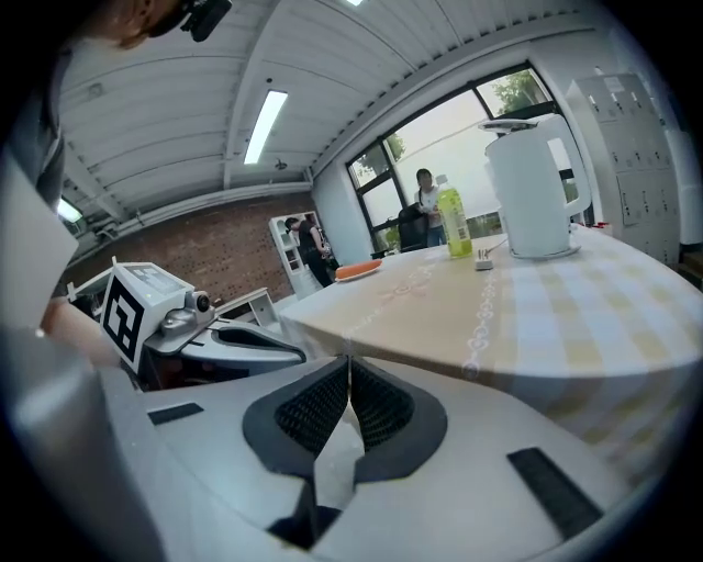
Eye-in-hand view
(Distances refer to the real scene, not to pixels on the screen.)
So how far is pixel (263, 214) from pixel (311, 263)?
5.7 feet
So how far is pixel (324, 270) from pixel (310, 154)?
8.0 feet
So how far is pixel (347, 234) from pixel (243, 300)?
7.8 feet
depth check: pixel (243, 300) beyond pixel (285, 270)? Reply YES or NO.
NO
